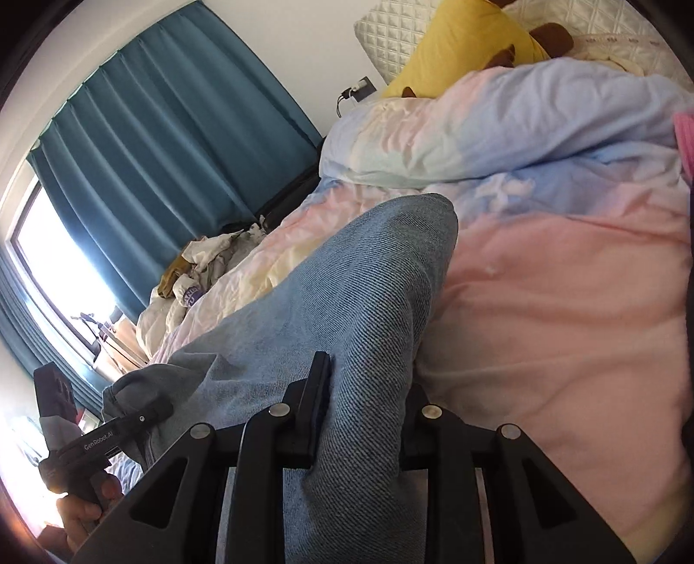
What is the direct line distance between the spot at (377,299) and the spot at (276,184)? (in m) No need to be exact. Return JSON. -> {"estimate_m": 1.70}
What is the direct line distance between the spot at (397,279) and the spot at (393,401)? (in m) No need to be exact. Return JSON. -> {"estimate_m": 0.05}
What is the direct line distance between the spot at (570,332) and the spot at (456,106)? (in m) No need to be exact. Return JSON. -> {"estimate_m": 0.29}
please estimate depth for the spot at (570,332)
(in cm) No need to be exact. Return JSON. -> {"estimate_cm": 11}
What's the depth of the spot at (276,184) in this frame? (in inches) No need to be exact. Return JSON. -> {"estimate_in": 62}
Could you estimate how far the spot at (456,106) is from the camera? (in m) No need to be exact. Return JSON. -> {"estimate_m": 0.25}
